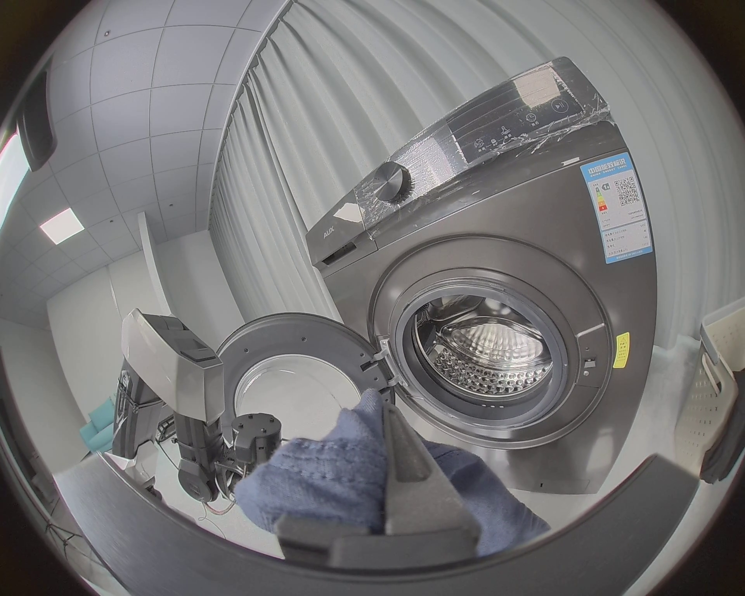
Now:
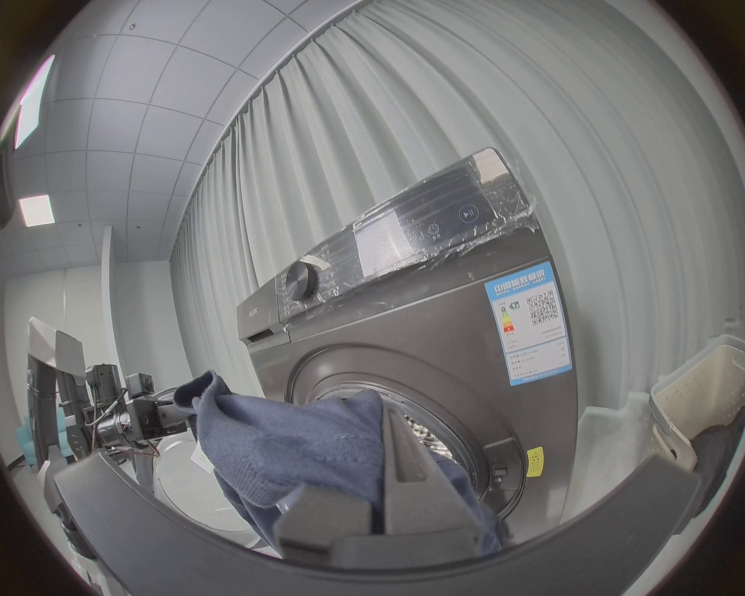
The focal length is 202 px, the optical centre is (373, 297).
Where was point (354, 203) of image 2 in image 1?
[400, 127]
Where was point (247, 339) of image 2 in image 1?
[322, 262]
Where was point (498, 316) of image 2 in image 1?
[593, 195]
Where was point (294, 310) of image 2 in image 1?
[384, 213]
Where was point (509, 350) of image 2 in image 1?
[604, 228]
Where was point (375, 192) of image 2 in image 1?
[421, 115]
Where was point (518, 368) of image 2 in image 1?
[612, 246]
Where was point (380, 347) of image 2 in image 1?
[483, 234]
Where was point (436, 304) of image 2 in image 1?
[539, 184]
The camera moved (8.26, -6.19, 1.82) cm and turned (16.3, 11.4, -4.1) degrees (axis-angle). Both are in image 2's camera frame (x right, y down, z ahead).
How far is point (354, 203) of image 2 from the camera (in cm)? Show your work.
Same point in image 1: (400, 127)
Lens distortion: too large to triangulate
Depth by eye ≈ 82.6 cm
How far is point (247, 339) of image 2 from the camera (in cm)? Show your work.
Same point in image 1: (322, 262)
Lens distortion: too large to triangulate
Depth by eye ≈ 41.3 cm
